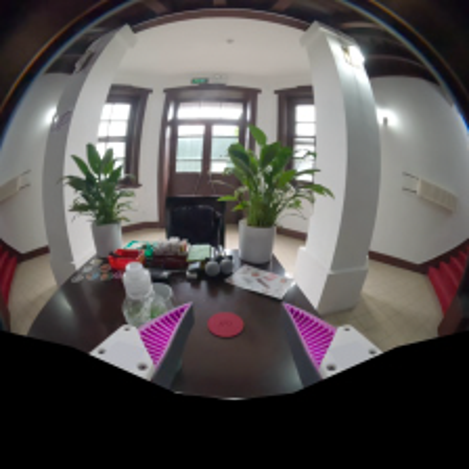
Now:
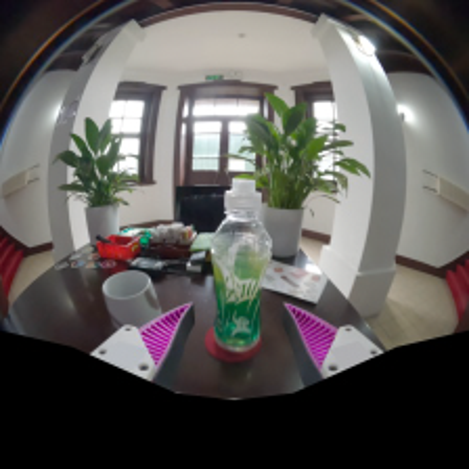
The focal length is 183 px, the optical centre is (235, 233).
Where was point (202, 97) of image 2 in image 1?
[187, 100]
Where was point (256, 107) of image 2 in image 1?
[239, 110]
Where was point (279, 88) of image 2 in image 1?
[262, 92]
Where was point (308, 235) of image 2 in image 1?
[287, 233]
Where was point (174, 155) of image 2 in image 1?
[159, 158]
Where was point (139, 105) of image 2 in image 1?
[125, 108]
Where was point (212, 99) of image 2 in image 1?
[197, 102]
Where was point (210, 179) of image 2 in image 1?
[193, 180]
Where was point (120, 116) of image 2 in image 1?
[107, 119]
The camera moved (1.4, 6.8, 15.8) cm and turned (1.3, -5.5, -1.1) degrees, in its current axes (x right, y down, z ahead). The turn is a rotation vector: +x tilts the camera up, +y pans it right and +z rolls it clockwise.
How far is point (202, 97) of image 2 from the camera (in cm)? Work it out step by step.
In image 1: (187, 100)
Lens distortion: too large to triangulate
Depth by eye ≈ 285.7 cm
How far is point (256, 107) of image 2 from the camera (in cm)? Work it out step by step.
In image 1: (239, 110)
Lens distortion: too large to triangulate
Depth by eye ≈ 296.1 cm
